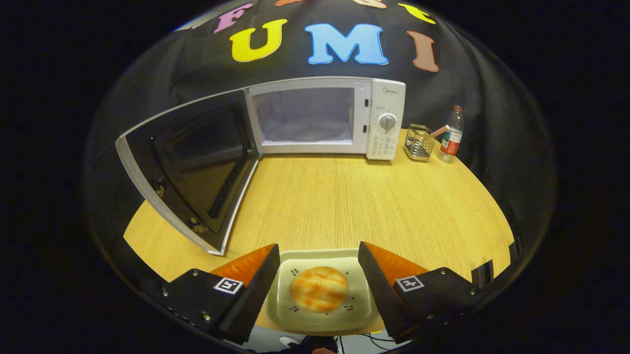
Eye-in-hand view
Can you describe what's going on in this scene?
A gripper's two jaws are at a pale dish holding something round and orange-brown, near the front of a table. Behind it is a white microwave with its door open, and a bottle and a small metal holder are to its right. Colourful letters hang on a dark backdrop above.
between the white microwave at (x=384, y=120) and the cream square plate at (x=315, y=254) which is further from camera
the white microwave
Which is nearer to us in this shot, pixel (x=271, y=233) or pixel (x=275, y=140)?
pixel (x=271, y=233)
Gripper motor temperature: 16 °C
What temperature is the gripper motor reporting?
16 °C
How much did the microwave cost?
I can't tell the microwave's price from a photo.
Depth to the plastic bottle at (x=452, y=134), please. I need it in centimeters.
34.2 centimetres
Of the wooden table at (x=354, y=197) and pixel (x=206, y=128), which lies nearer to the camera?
pixel (x=206, y=128)
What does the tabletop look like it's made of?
It looks like light-coloured wood, or something with a wood-grain finish.
